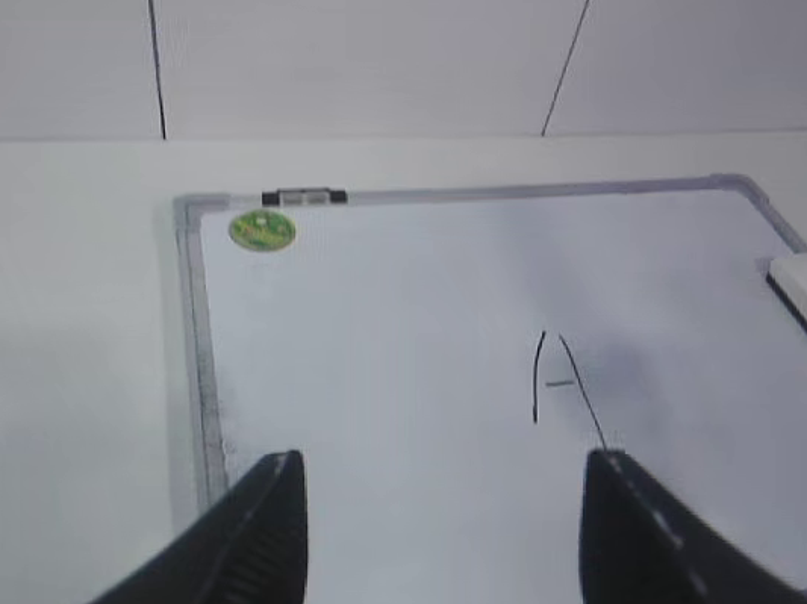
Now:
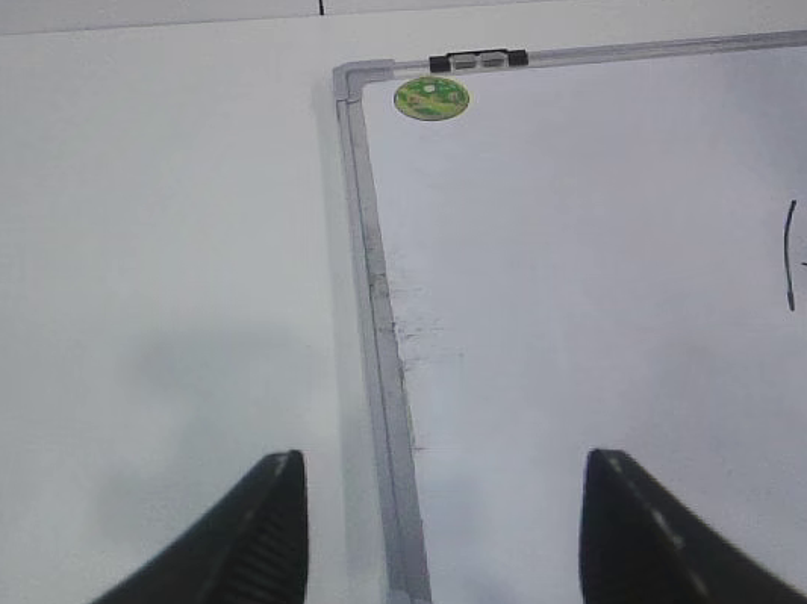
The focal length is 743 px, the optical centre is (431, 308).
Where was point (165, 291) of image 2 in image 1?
[11, 412]
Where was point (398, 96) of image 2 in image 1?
[233, 227]
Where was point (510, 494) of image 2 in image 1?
[311, 586]
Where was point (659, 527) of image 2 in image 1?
on the gripper
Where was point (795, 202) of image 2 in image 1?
[545, 332]
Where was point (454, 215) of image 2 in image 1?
[278, 340]
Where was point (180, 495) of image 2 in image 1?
[26, 603]
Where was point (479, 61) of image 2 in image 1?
[305, 198]
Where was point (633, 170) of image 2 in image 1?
[426, 301]
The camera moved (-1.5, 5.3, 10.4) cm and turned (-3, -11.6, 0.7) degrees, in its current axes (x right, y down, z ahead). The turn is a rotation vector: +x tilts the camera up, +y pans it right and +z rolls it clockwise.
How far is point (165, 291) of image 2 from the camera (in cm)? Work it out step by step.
Same point in image 1: (11, 412)
Lens distortion: small
Without the rotation = (11, 412) rotated by (3, 11.6, -0.7) degrees = (194, 369)
Shift in y = 369 − 291 = 78 px
Pixels from centre = 369 − 308 = 61 px
Depth = (focal length × move down − pixels from centre × move ahead) ÷ shift = (743 × 5.3 − 61 × 10.4) ÷ 78 = (3937.9 − 634.4) ÷ 78 = 3303.5 ÷ 78 = 42.4 cm
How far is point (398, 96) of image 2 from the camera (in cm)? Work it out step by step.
Same point in image 1: (233, 227)
Lens distortion: small
Without the rotation = (233, 227) rotated by (3, 11.6, -0.7) degrees = (386, 192)
Shift in y = 192 − 96 = 96 px
Pixels from centre = 192 − 308 = -116 px
Depth = (focal length × move down − pixels from centre × move ahead) ÷ shift = (743 × 5.3 − (-116) × 10.4) ÷ 96 = (3937.9 − (-1206.4)) ÷ 96 = 5144.3 ÷ 96 = 53.6 cm
